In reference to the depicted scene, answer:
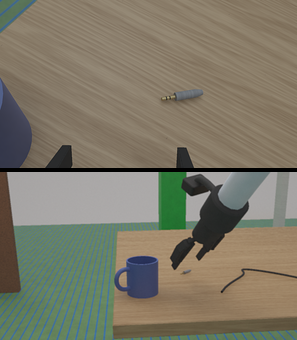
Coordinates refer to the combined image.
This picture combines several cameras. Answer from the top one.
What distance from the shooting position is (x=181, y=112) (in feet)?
0.83

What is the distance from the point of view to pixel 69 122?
0.759 feet

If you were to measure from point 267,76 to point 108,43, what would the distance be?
17.4 cm

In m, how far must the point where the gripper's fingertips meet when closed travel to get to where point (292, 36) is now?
0.27

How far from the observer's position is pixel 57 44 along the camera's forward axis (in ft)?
0.88

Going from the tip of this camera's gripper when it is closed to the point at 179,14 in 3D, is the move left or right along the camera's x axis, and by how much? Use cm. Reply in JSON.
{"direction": "right", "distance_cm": 5.1}

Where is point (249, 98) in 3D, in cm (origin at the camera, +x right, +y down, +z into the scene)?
(10.3, 1.4, 27.3)

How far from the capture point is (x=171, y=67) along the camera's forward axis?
0.28 meters

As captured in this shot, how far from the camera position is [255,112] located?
0.27m

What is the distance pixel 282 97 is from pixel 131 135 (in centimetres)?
16.4

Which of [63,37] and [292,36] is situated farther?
[292,36]

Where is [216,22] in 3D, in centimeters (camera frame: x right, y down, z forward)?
(8.0, -7.2, 31.6)

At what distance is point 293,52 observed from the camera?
1.029ft

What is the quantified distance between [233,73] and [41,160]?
20.3 cm

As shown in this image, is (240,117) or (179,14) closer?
(240,117)

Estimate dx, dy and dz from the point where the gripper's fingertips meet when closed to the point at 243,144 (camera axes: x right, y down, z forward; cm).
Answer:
(10.3, 1.1, 8.0)

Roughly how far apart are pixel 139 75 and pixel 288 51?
181 millimetres

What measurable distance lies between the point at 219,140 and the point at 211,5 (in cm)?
16.9

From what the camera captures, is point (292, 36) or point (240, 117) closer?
point (240, 117)

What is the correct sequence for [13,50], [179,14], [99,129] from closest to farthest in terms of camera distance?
[99,129] < [13,50] < [179,14]

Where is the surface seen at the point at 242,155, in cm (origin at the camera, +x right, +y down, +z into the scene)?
(8.5, 6.5, 24.3)

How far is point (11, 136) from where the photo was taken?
0.17 meters

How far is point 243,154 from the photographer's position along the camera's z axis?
244 mm

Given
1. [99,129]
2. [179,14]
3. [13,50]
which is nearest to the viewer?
[99,129]

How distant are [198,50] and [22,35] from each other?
0.18 metres

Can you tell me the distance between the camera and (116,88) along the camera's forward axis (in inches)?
10.02
